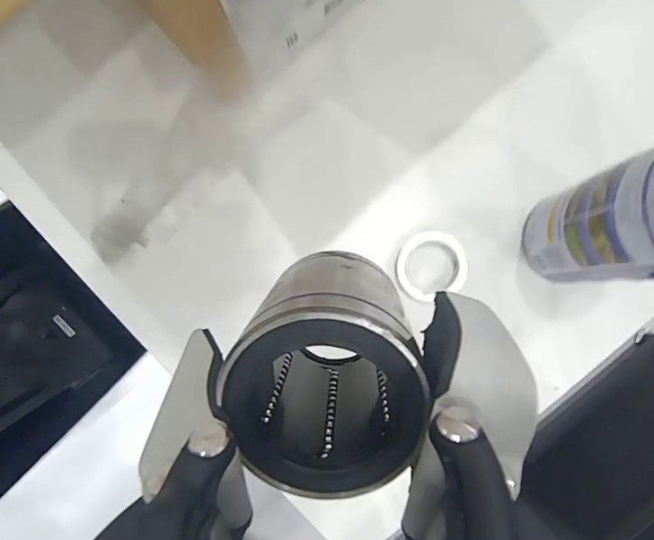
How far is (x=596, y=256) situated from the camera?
0.688 ft

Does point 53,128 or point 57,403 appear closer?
point 53,128

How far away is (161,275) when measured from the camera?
12.71 inches

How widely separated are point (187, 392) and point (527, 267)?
26.9 cm

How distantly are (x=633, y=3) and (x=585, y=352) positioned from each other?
0.252 metres

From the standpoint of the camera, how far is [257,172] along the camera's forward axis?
0.320 meters

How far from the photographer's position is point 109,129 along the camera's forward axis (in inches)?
12.88

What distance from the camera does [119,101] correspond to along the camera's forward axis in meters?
0.328

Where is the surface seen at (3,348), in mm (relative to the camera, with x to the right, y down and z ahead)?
(-532, 125, 686)

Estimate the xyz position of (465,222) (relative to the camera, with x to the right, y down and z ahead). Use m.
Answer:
(0.097, -0.034, 0.307)

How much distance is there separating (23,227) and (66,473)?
15.23 inches

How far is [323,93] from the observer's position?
0.319 m

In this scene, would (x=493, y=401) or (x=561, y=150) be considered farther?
(x=561, y=150)

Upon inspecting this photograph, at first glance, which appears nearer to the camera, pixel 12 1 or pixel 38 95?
pixel 12 1

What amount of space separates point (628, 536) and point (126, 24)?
0.735 meters

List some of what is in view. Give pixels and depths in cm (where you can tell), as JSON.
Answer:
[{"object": "small ring", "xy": [434, 268]}, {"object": "metal sleeve", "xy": [331, 306], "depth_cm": 9.8}]

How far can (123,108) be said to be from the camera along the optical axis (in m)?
0.327

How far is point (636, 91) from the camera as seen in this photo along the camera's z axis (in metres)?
0.302
